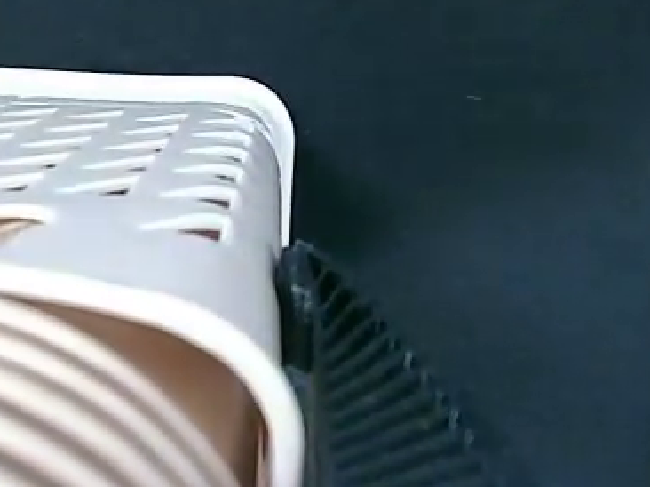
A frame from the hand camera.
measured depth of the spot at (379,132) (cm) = 24
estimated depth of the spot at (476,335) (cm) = 26
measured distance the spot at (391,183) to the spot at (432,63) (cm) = 4
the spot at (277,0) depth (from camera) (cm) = 23
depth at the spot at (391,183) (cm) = 25
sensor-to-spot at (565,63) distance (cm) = 24
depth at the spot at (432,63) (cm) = 23
